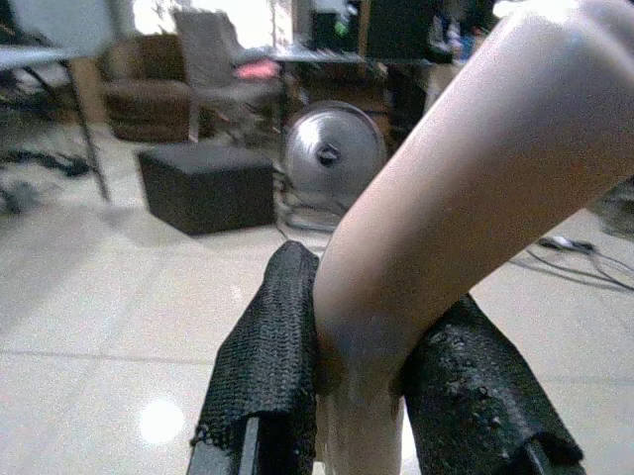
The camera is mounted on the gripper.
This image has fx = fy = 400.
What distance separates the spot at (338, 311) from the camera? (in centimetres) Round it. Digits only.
7
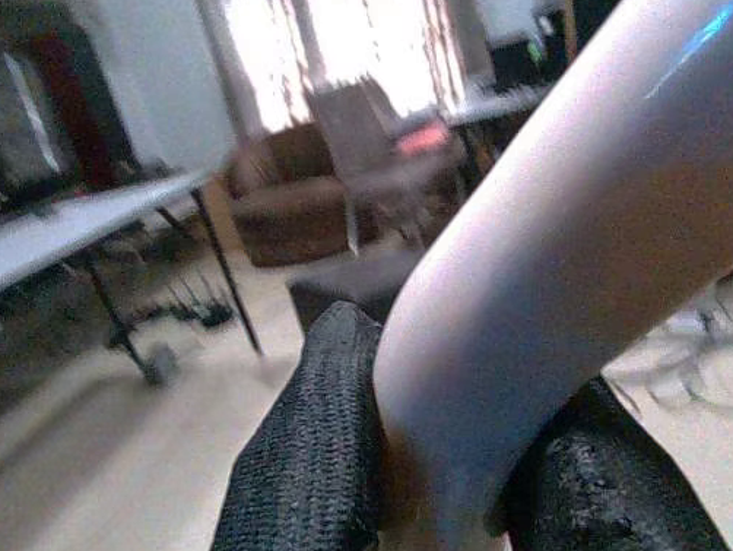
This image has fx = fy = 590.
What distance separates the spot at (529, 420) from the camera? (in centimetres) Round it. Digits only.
6
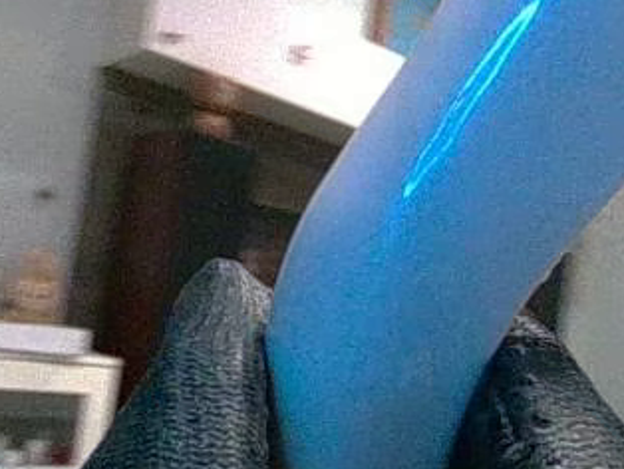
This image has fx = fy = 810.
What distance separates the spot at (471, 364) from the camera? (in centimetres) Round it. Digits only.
7
